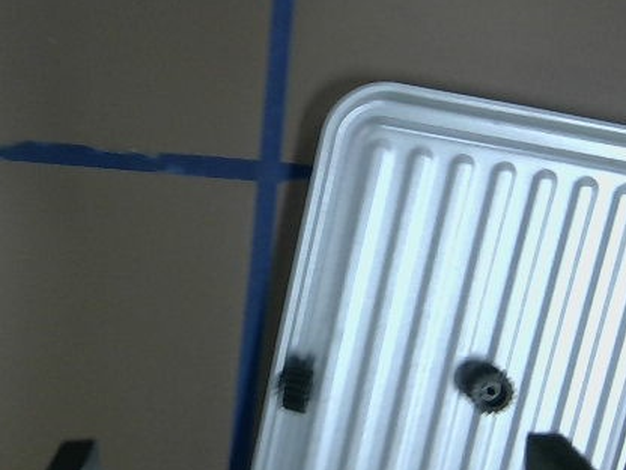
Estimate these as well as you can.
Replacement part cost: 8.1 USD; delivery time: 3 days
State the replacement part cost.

8.1 USD

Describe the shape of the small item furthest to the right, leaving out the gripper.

round with a central hole

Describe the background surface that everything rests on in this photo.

brown surface with crossing blue lines

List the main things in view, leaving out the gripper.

white ribbed tray, two small dark parts

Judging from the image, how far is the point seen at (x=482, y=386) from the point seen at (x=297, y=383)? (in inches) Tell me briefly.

About 3.5 inches apart.

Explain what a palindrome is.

A palindrome is a word or phrase that reads the same forwards and backwards.

